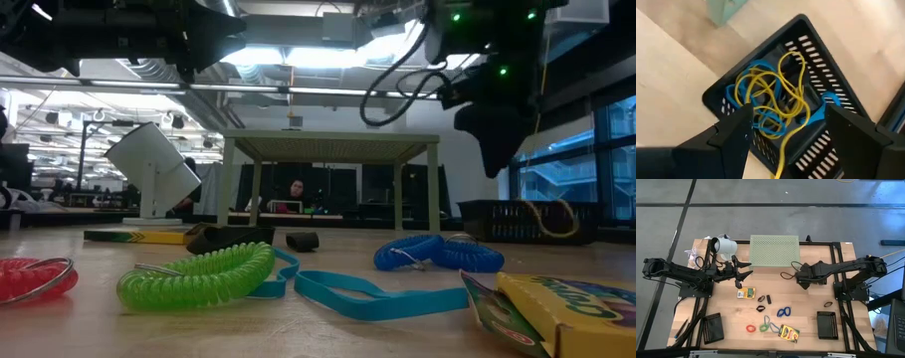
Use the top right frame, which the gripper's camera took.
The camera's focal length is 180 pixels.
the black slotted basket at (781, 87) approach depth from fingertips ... 8.4 centimetres.
